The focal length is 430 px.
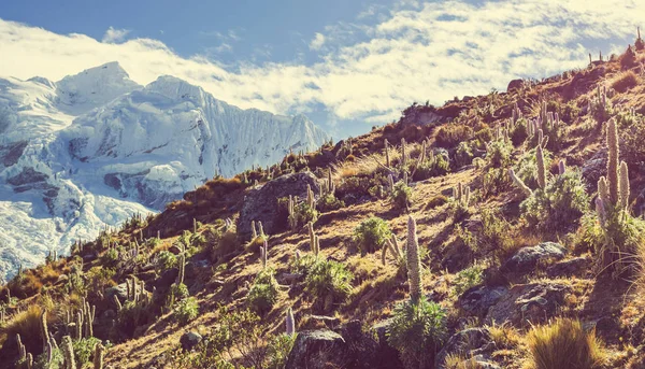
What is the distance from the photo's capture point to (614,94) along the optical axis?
20.9 m

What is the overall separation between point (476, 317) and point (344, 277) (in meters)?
4.27

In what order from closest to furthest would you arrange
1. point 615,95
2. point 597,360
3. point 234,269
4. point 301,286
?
point 597,360 < point 301,286 < point 234,269 < point 615,95

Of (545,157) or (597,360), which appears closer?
(597,360)

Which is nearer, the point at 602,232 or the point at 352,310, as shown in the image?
the point at 602,232

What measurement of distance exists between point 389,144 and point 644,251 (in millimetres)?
26947

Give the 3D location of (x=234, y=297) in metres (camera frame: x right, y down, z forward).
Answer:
(-2.78, 3.58, 13.80)

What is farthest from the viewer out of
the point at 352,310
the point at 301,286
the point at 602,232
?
the point at 301,286

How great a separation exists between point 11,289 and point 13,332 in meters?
11.5

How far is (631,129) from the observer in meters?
12.0

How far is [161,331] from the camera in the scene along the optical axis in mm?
13500

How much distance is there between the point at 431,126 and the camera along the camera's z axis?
3262 cm

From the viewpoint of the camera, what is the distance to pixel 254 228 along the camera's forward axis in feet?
62.1

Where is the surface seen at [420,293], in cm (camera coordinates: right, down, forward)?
(164, 180, 722)

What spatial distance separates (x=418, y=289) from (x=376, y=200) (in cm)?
1253

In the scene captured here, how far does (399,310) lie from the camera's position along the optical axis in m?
7.05

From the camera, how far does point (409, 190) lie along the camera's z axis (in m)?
16.9

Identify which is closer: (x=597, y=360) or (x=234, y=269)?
(x=597, y=360)

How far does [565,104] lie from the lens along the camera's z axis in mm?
22609

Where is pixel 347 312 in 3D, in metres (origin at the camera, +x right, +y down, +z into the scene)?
(0.55, 2.78, 9.45)

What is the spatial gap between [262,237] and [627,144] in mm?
12977

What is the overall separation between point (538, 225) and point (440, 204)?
20.2 feet

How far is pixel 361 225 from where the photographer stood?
1361cm
